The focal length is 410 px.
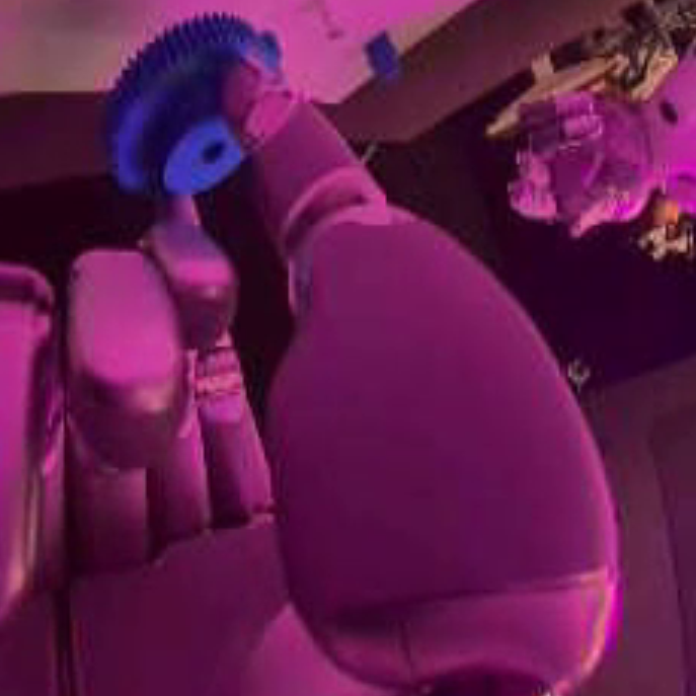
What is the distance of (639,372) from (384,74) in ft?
10.61

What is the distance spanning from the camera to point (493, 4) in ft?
0.93

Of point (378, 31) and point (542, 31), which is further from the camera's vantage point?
point (542, 31)

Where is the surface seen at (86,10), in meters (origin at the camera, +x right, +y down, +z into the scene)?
(-0.087, -0.092, 0.100)

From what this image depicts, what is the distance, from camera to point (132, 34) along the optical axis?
12.6 centimetres

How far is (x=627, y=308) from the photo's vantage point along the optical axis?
2652mm

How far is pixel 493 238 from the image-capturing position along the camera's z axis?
105.79 inches

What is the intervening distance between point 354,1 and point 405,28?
8.3 cm

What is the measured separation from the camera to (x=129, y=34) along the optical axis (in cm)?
12.5

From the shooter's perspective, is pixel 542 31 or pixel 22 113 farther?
pixel 542 31

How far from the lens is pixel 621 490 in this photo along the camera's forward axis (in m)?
2.04

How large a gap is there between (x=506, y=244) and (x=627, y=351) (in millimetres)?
1124

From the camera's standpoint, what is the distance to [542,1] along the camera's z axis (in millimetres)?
322

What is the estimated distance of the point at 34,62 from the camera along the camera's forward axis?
0.10 meters

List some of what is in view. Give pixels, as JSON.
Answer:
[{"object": "toothed gear", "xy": [183, 104]}]

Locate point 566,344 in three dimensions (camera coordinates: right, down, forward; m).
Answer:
(1.649, 0.017, 2.888)

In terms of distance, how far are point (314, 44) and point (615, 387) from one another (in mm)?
3237

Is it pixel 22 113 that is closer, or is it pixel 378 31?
pixel 22 113
